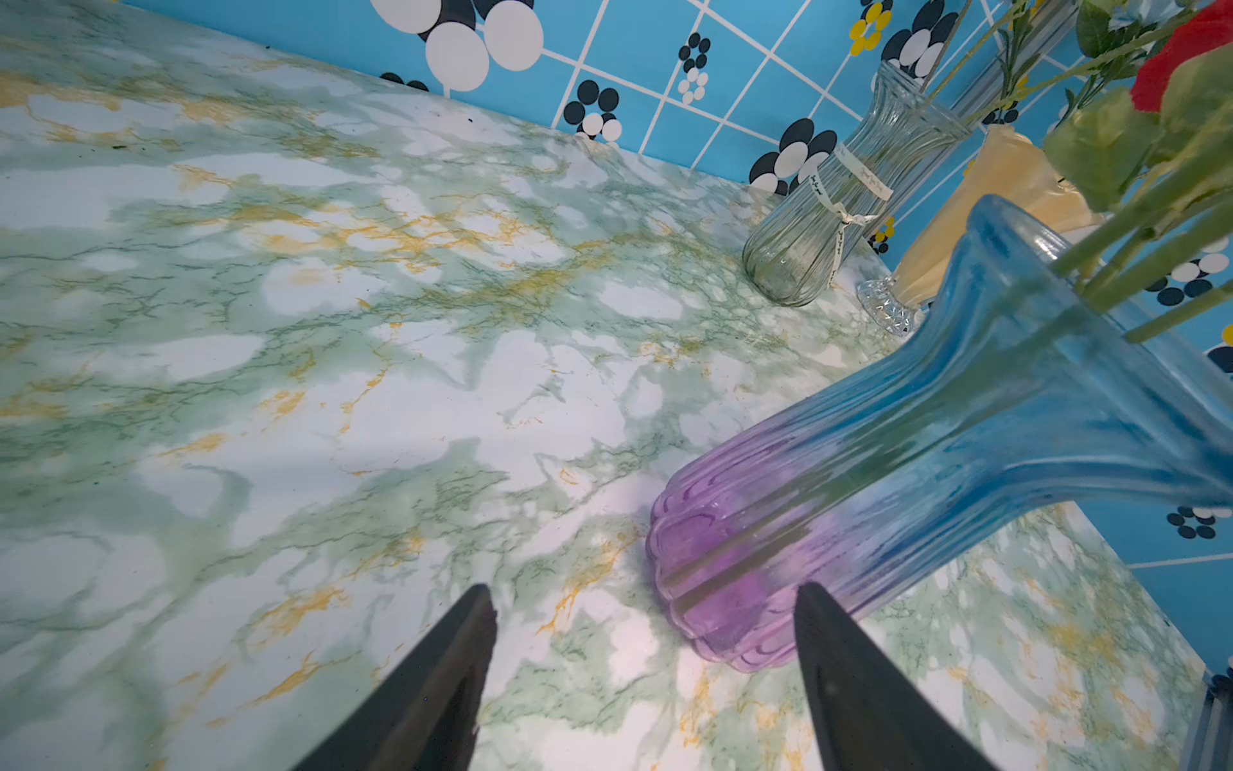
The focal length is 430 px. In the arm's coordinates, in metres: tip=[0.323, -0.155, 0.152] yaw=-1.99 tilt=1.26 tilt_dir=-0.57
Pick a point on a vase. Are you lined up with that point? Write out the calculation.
Vase: pixel (798, 247)
Where the gripper would land if lowered straight down: (495, 699)
Error right in the image ≈ 0.219 m
Error up in the image ≈ 0.368 m
Image right, in the arm's axes = (cos(yaw), sin(yaw)) = (cos(-1.99), sin(-1.99)) = (-0.407, -0.913)
Image up, in the arm's axes = (-sin(yaw), cos(yaw)) = (0.913, -0.407)
Move = error right · image right + error up · image up = 0.219 · (-0.407, -0.913) + 0.368 · (0.913, -0.407) = (0.247, -0.350) m
New position = tip + move = (0.323, -0.155) + (0.247, -0.350) = (0.570, -0.505) m
Length of the move = √(0.247² + (-0.350)²) = 0.428 m
Lined up (within 0.02 m)? 0.428 ≥ 0.02, so no
